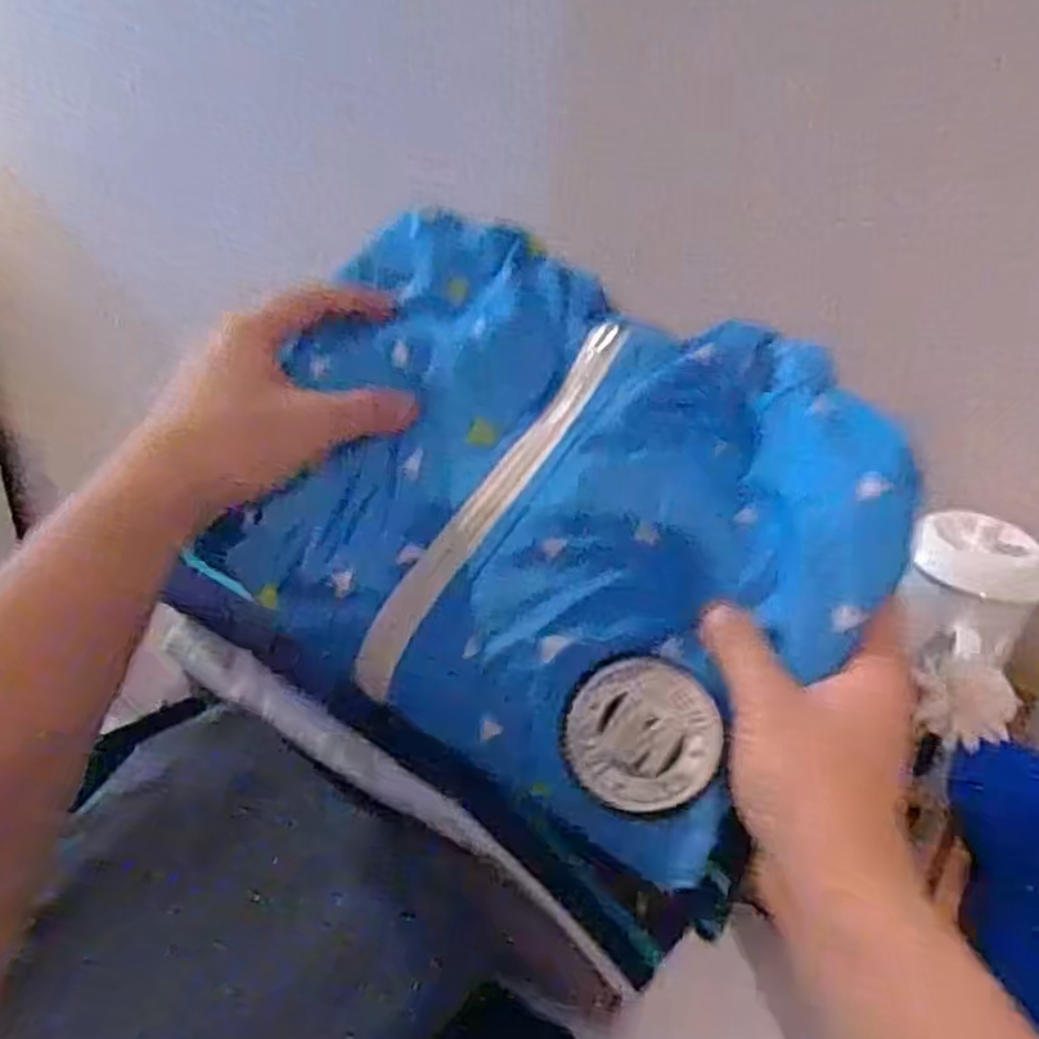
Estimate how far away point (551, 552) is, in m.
0.341
